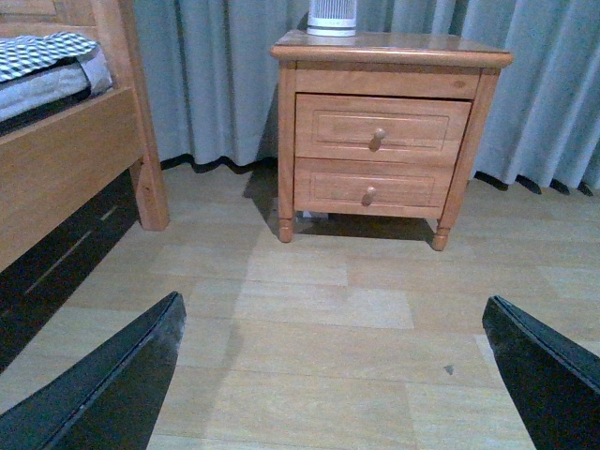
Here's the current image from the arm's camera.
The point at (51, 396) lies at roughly 6 centimeters from the camera.
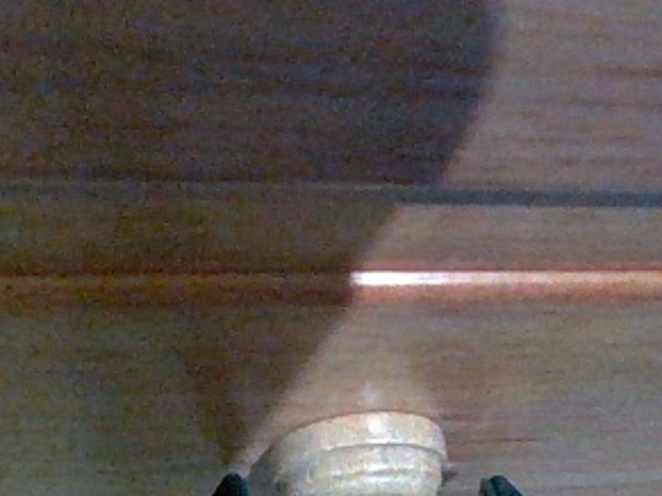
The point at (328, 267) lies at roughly 7 centimeters from the camera.
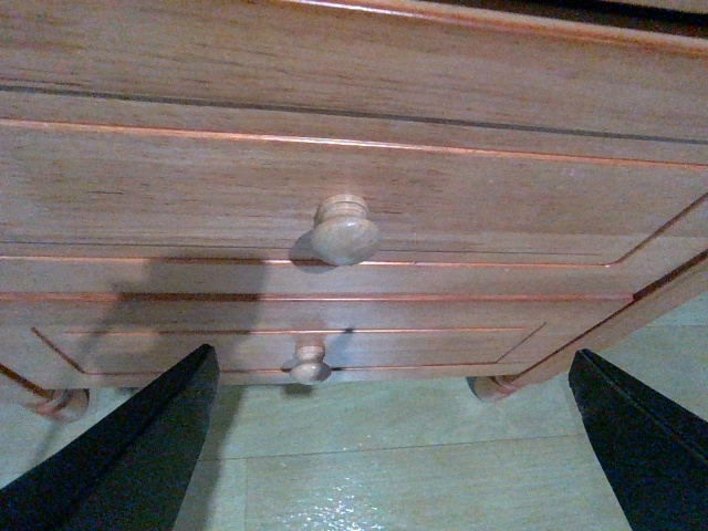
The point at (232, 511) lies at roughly 39 centimeters from the camera.
